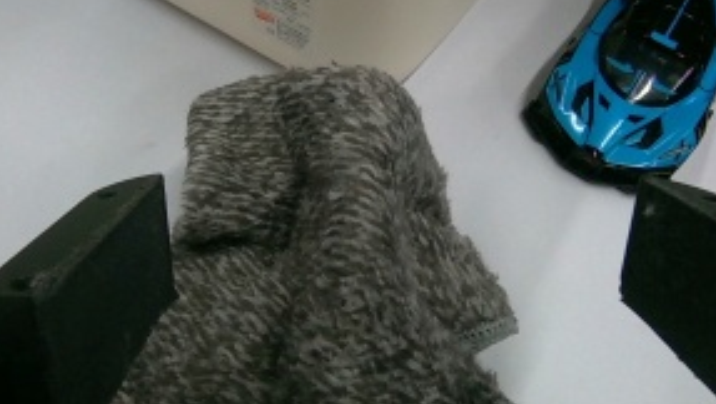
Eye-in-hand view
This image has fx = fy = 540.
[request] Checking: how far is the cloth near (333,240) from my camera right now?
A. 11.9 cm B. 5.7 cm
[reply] A
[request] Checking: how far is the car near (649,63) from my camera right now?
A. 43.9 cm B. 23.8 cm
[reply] B
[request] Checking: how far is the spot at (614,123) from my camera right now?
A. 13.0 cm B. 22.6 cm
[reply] B
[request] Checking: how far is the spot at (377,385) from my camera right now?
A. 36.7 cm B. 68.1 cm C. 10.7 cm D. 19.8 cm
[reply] C
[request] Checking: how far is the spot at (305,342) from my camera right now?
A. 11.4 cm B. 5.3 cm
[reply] A
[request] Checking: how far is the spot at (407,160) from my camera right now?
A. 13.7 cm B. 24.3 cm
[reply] A
